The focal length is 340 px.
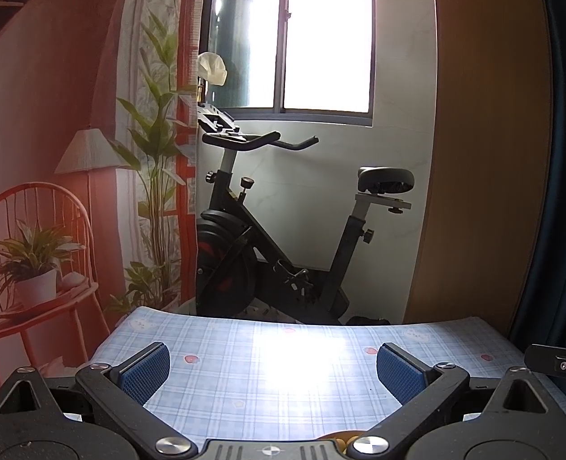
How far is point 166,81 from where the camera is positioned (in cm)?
96.4

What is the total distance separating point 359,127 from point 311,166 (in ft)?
0.889

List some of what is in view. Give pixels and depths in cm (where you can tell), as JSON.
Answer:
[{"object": "black exercise bike", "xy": [278, 250]}, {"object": "wooden panel", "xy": [485, 142], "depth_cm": 66.2}, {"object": "blue checked tablecloth", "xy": [278, 384], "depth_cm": 49.1}]

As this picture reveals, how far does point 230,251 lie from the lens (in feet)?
4.381

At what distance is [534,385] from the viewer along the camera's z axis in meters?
0.066

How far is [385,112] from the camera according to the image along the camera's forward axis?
1.332 metres

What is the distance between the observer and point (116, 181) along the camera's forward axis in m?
0.896

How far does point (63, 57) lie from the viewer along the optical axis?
628 mm

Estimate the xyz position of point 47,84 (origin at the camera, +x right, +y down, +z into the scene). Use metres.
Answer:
(-0.565, -0.376, 0.615)

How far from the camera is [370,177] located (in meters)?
1.010

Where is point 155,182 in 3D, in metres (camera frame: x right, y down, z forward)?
(-0.415, -0.163, 1.043)

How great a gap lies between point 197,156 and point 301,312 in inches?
29.08

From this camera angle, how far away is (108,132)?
2.727 ft

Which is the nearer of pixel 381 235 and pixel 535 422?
pixel 535 422

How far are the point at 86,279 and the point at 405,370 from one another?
0.968 metres

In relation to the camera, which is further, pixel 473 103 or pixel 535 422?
pixel 473 103

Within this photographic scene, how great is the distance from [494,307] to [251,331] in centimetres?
61.1

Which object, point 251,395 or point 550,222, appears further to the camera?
point 550,222
